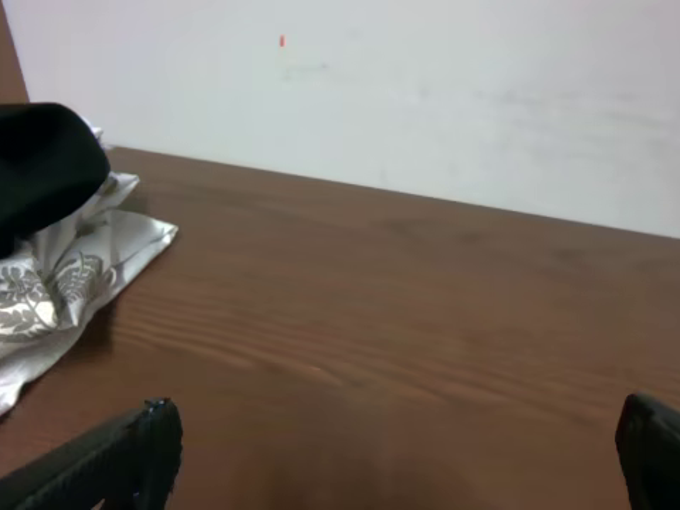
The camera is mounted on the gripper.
side shift to align with the dark garment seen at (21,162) (metres) = left 0.230
the dark garment distance from viewpoint (metres) = 0.283
